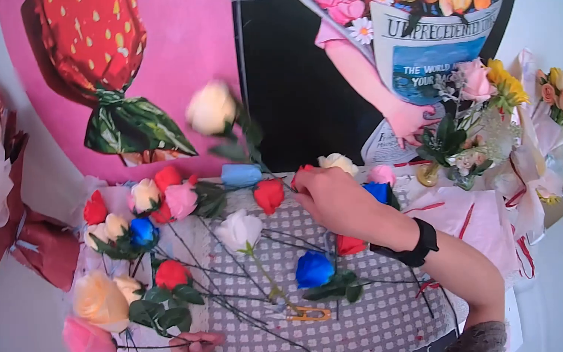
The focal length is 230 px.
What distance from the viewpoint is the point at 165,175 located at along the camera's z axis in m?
0.377

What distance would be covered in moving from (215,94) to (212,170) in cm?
28.5

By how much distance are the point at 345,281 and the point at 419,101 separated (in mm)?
338

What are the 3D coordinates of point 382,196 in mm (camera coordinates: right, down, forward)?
(179, 37, 380)

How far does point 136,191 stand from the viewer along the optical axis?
0.348m

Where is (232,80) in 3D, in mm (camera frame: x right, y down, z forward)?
(-70, -133, 297)

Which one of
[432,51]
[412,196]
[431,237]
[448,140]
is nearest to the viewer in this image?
[431,237]

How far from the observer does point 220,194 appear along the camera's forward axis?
1.320ft

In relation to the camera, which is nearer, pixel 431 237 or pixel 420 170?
pixel 431 237

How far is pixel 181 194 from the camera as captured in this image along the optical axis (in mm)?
342

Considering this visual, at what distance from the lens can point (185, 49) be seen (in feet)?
0.813

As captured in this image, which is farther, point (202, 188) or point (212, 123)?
point (202, 188)

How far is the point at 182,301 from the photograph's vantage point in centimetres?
30.4

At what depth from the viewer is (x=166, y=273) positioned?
0.296m

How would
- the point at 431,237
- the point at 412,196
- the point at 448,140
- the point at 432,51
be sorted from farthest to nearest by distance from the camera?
the point at 412,196 → the point at 448,140 → the point at 432,51 → the point at 431,237

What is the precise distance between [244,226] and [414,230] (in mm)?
241

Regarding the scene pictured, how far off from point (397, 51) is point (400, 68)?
0.032m

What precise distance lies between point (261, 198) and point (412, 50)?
34.7 centimetres

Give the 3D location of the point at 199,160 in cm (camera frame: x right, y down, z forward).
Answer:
(-17.0, -3.2, 45.8)

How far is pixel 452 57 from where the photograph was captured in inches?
10.41

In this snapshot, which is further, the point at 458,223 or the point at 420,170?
the point at 420,170

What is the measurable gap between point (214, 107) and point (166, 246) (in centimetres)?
28.3

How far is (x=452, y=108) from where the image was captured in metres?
0.316
